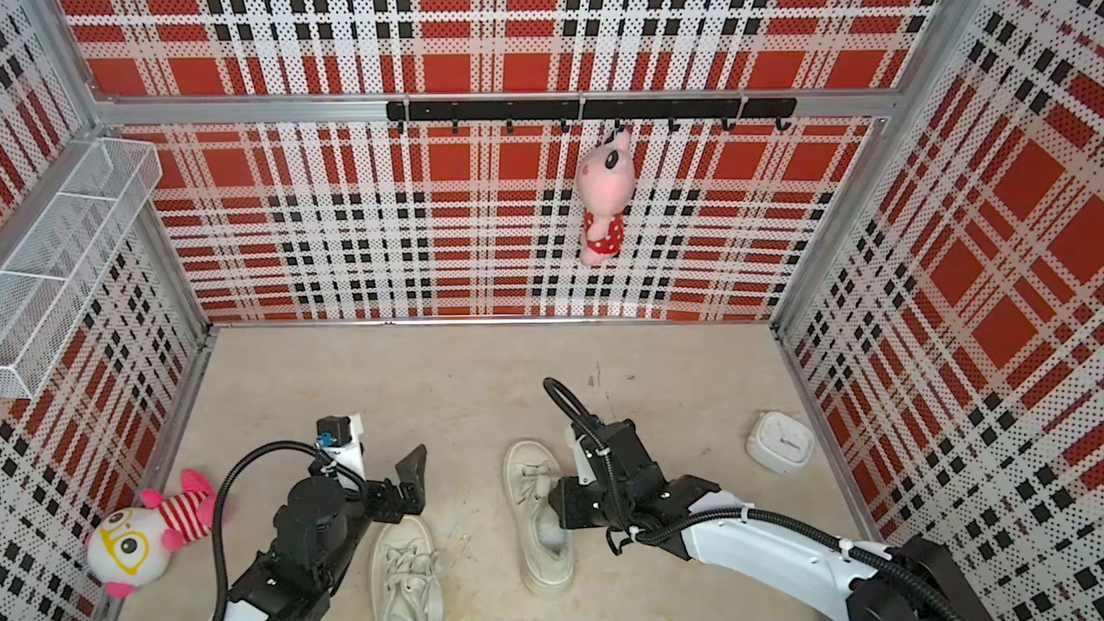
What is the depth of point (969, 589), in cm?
46.2
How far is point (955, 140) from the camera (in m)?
0.841
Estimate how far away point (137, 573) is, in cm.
84.9
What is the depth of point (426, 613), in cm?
79.2
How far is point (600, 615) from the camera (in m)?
0.874
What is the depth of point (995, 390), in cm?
77.9
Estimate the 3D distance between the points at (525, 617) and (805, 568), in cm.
44.9
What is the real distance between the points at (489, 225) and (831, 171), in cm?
57.3
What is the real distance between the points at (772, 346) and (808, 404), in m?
0.130
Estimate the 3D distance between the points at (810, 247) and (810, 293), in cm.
8.9
